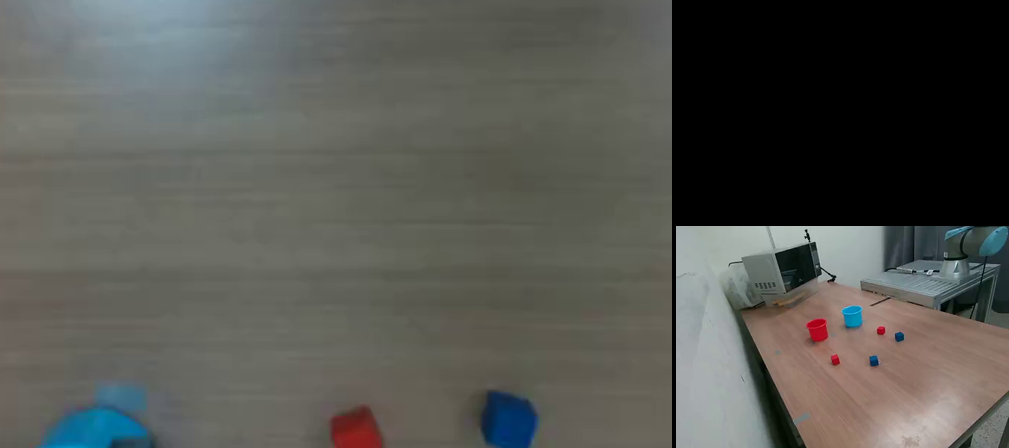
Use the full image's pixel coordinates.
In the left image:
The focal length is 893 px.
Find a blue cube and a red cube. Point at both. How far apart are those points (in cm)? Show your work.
Blue cube: at (509, 419), depth ~ 54.8 cm
Red cube: at (355, 436), depth ~ 55.9 cm
Gap across the image ~ 9.3 cm
Depth gap = 55.9 - 54.8 = 1.1 cm
Distance = sqrt(gap across the image**2 + depth gap**2) = sqrt(9.3**2 + 1.1**2) = 9.4 cm
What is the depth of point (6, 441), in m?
0.609
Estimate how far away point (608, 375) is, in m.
0.566
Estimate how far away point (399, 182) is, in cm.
55.9
